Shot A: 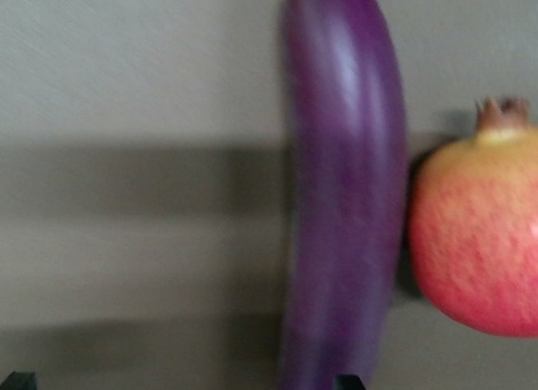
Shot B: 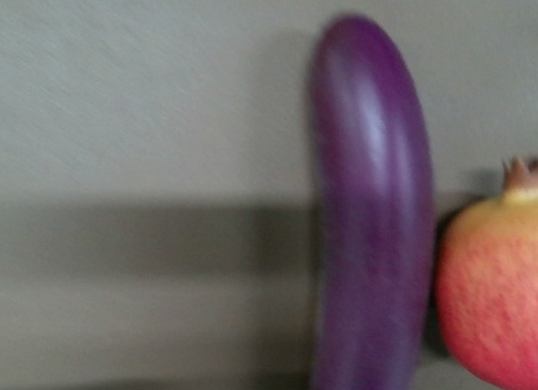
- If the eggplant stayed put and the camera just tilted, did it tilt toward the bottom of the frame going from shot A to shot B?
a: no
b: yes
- a
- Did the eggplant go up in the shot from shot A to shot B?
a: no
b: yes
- a
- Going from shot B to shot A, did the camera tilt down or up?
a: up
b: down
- b
